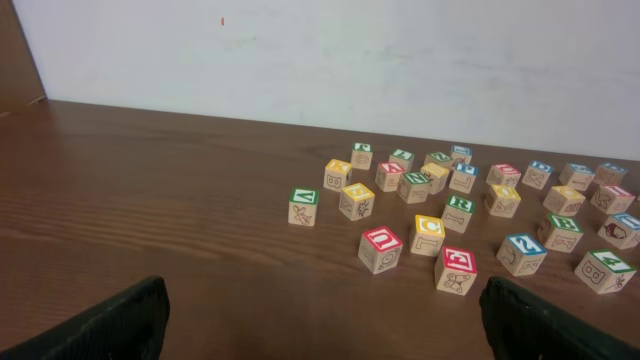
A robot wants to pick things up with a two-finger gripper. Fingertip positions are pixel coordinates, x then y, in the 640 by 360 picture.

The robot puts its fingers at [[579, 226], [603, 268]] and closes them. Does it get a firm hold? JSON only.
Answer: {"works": false, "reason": "misses"}

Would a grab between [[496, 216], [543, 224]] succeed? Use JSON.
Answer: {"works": false, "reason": "finger_hits_object"}

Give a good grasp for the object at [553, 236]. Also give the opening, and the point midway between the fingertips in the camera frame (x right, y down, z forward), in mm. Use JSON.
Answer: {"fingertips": [[531, 232], [581, 244]], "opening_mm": 54, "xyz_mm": [274, 67, 378]}

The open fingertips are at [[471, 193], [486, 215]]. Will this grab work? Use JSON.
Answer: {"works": false, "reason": "slips"}

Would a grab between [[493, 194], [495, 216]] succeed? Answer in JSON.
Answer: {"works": true}

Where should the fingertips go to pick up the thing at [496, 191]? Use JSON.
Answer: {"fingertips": [[479, 203], [519, 209]]}

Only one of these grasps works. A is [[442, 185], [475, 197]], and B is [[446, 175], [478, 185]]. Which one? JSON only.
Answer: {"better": "B", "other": "slips"}

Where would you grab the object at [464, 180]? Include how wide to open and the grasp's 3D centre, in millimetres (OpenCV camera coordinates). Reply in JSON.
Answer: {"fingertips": [[443, 177], [480, 188]], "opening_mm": 52, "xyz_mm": [201, 3, 469]}

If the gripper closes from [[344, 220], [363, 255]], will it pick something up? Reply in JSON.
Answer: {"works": false, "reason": "finger_hits_object"}

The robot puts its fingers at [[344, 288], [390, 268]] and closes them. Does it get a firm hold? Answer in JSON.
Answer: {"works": false, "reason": "finger_hits_object"}

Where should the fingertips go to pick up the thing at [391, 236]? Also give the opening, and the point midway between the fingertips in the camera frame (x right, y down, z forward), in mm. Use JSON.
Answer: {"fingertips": [[358, 237], [398, 278]], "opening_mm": 64, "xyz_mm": [54, 76, 327]}

